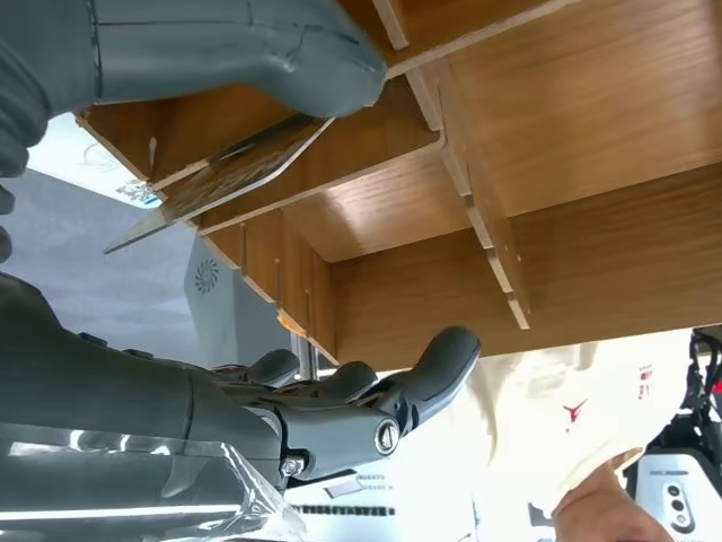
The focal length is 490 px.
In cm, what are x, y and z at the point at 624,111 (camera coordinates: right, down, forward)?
(9.6, -5.8, 18.2)

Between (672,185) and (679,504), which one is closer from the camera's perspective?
(672,185)

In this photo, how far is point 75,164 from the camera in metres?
0.24

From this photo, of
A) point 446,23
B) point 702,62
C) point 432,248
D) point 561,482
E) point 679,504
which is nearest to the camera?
point 446,23

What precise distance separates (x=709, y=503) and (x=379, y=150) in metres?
1.85

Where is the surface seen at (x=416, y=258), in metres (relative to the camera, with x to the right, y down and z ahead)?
(0.028, -0.006, 0.246)

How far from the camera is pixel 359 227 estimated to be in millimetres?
243

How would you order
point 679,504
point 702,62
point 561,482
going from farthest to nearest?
point 679,504 > point 561,482 > point 702,62

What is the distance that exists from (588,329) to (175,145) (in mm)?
174

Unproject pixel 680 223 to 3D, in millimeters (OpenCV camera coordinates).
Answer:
(126, -19, 197)

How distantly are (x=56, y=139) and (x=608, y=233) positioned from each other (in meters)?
0.25

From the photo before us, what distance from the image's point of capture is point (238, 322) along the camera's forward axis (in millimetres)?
1181

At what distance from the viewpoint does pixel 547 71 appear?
0.562 ft

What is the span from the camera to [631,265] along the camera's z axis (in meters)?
0.20

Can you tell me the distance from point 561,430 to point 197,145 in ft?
2.50

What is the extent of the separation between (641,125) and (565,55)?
0.145 ft

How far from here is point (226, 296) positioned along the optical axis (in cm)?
121.3

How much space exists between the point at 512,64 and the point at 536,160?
0.149 feet

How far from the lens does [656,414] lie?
871mm

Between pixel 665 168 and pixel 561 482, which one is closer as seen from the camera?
pixel 665 168

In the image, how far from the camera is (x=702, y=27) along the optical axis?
15.8 cm

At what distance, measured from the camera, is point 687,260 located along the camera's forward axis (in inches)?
7.60

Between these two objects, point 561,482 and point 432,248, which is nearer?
point 432,248
